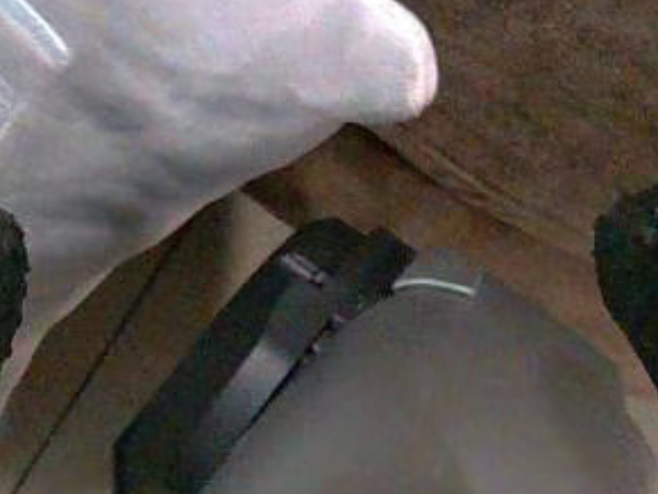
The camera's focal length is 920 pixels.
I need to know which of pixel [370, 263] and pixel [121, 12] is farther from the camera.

pixel [370, 263]

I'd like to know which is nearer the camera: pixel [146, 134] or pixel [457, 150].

pixel [146, 134]

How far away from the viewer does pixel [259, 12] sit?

around 6.3 inches

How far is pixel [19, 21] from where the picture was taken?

around 6.5 inches

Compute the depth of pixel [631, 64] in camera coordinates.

around 9.4 inches

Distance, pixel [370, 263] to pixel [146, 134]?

around 2.1 inches

